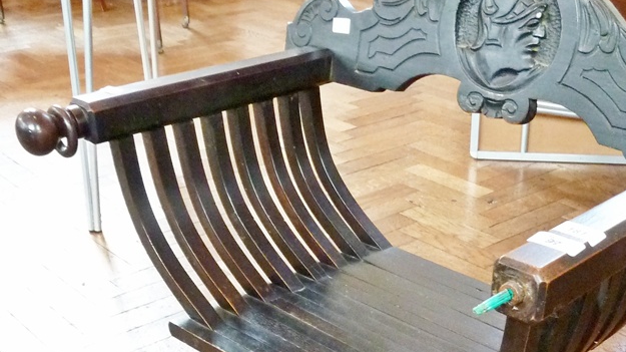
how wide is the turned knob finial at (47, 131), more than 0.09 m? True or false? False.
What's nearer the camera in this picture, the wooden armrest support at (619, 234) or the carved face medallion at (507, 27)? The wooden armrest support.
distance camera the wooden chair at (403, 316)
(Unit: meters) 1.75 m.
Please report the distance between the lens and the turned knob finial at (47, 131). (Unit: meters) 1.57 m.
